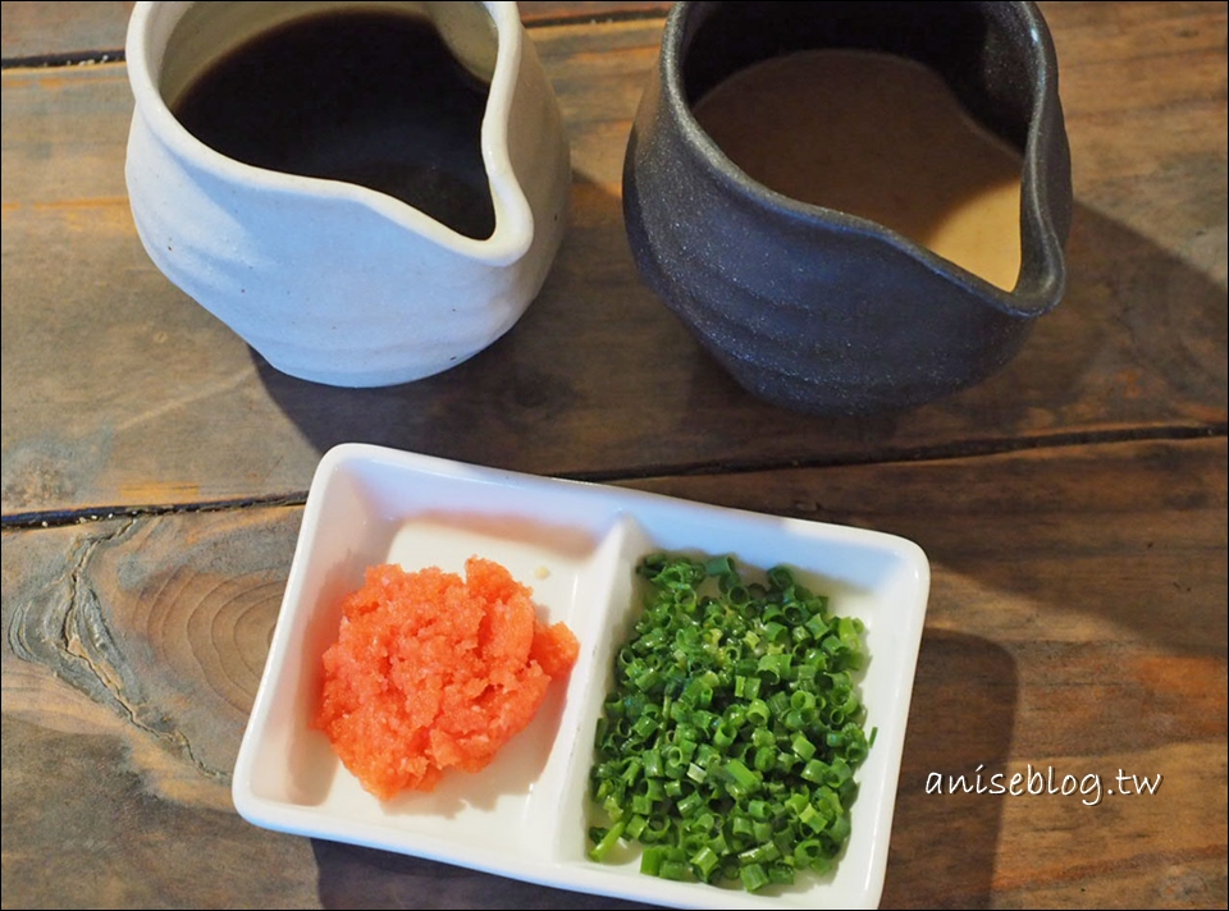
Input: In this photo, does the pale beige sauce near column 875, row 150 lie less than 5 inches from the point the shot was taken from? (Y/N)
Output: N
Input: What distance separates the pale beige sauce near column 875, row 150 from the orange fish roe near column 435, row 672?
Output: Between the pale beige sauce near column 875, row 150 and the orange fish roe near column 435, row 672, the distance is 4.3 inches.
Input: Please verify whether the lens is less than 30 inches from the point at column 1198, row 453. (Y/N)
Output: Y
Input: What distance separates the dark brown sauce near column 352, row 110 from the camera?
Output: The dark brown sauce near column 352, row 110 is at a depth of 11.2 inches.
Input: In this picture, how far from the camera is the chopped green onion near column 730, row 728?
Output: The z-distance from the camera to the chopped green onion near column 730, row 728 is 10.9 inches.
